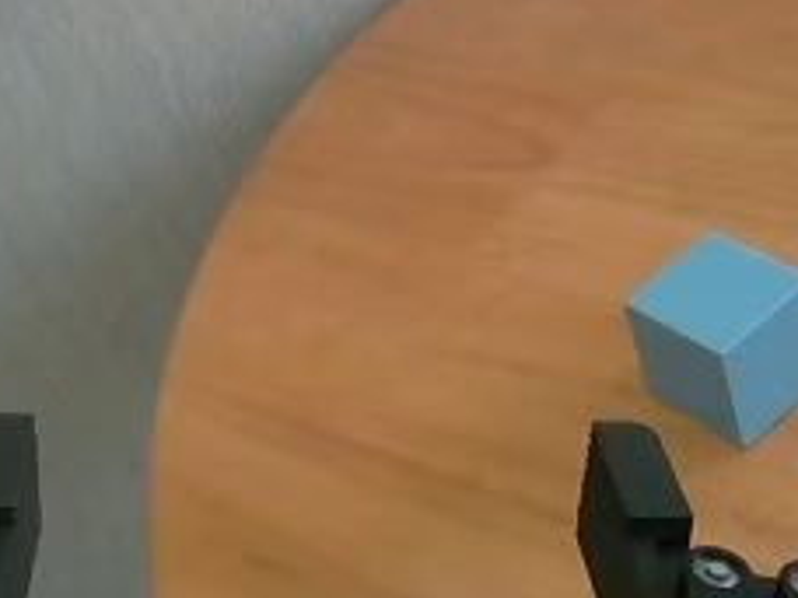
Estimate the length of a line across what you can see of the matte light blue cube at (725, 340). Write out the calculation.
True span ≈ 4.3 cm
Edges: (667, 399), (796, 271)
Span in the image = √((796 − 667)² + (399 − 271)²) = 182 px
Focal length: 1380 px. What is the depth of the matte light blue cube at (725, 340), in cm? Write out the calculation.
Distance = focal length × true span ÷ span in the image = 1380 × 4.3 ÷ 182 = 32.6 cm
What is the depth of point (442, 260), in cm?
40.2
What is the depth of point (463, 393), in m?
0.355
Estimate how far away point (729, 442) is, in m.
0.312
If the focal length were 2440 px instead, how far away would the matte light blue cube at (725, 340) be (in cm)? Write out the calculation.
Distance = focal length × true span ÷ span in the image = 2440 × 4.3 ÷ 182 = 57.6 cm
